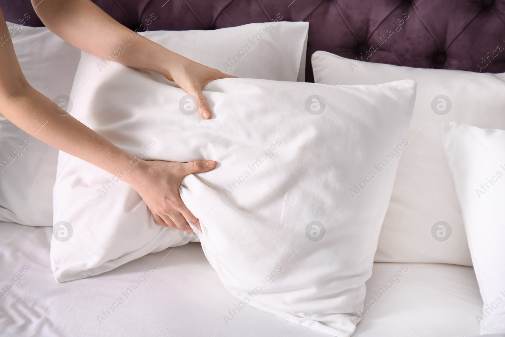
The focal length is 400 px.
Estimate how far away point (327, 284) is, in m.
0.710
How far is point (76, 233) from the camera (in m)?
0.786
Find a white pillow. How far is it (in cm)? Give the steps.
Position in the image: (244, 48)
Endpoints: (103, 62), (304, 53)
Span in the image = √((304 − 103)² + (62 − 53)²) = 201 px
Physical span ≈ 48.0 cm
Depth = focal length × physical span ÷ span in the image = 400 × 48.0 ÷ 201 = 95.5 cm
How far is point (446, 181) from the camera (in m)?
0.821
